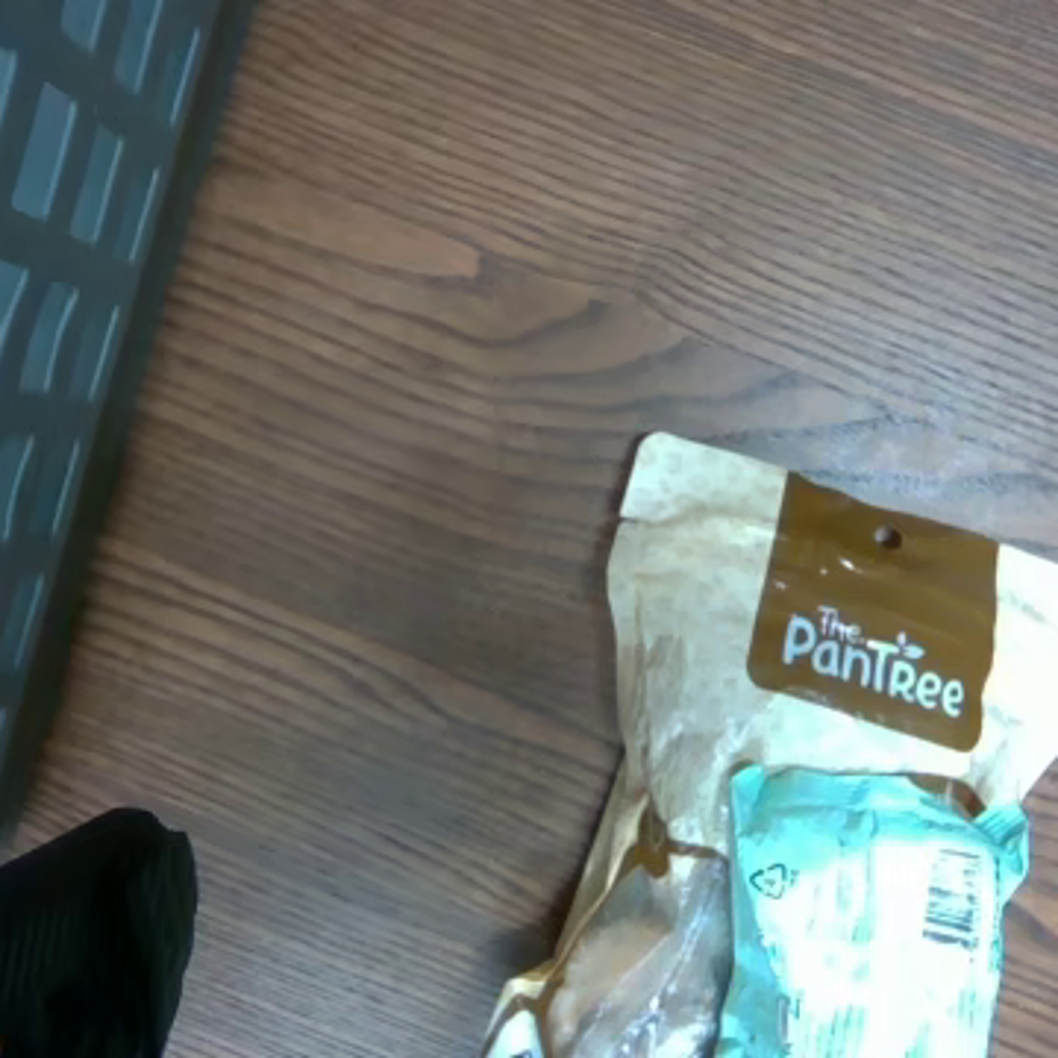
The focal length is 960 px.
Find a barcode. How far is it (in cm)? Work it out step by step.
Pixel: (959, 862)
Endpoints: (949, 945), (957, 852)
Apparent size = sqrt((957 - 949)^2 + (945 - 852)^2) = 93 px
True size ≈ 2.3 cm
Depth = focal length * true size / apparent size = 960 * 2.3 / 93 = 23.7 cm
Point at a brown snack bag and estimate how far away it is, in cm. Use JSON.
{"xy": [853, 642], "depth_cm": 25.8}
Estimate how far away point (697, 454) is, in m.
0.28
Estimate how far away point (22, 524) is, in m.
0.23
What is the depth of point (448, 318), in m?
0.29
